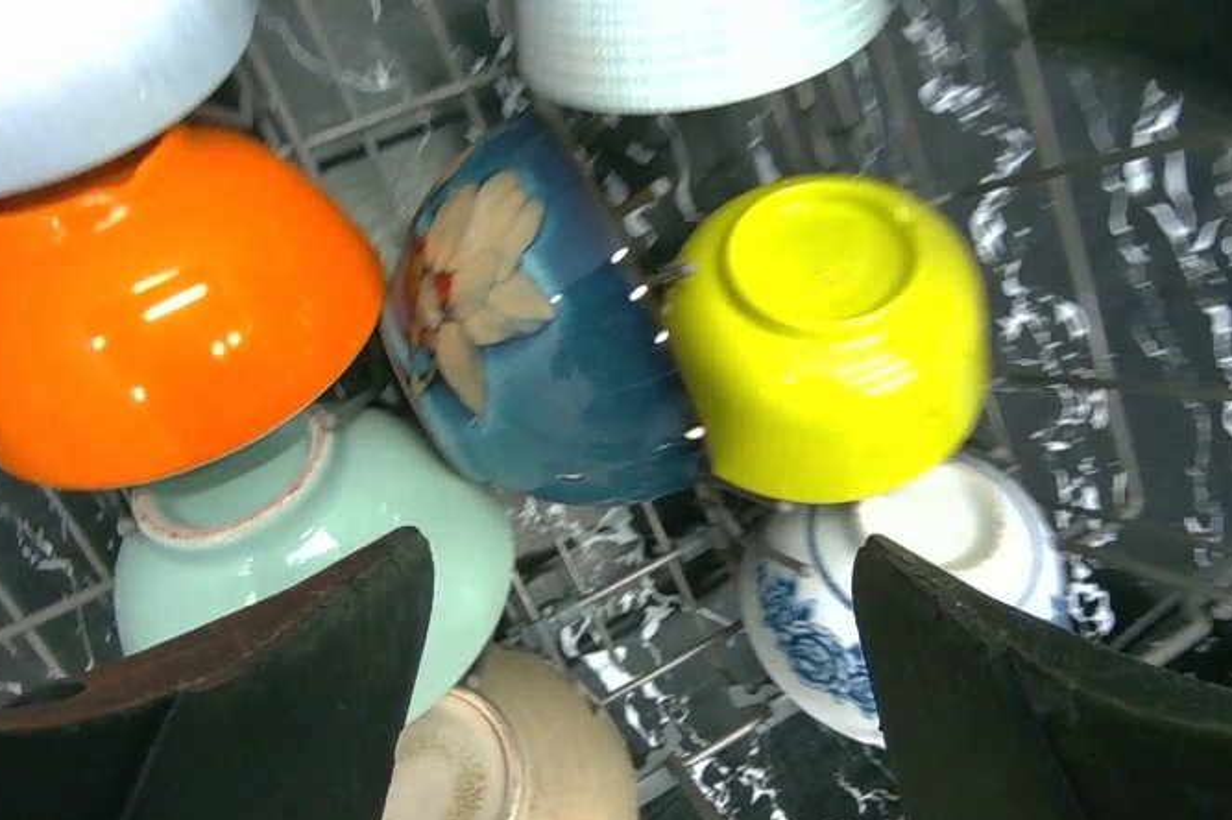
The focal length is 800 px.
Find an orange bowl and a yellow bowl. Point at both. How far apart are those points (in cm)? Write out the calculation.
Orange bowl: at (157, 290), depth ≈ 18.4 cm
Yellow bowl: at (826, 313), depth ≈ 22.4 cm
Difference across the image ≈ 16.4 cm
Depth difference = 22.4 - 18.4 = 4.0 cm
Total distance = sqrt(difference across the image^2 + depth difference^2) = sqrt(16.4^2 + 4.0^2) = 16.9 cm
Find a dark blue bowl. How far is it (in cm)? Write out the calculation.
Position in the image: (532, 361)
Edges: (451, 169), (599, 503)
Size in pixels = sqrt((599 - 451)^2 + (503 - 169)^2) = 365 px
Real size ≈ 9.8 cm
Depth = focal length * real size / size in pixels = 800 * 9.8 / 365 = 21.5 cm
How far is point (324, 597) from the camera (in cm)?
10.4
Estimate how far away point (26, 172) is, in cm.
17.3
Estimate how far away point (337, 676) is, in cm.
10.5
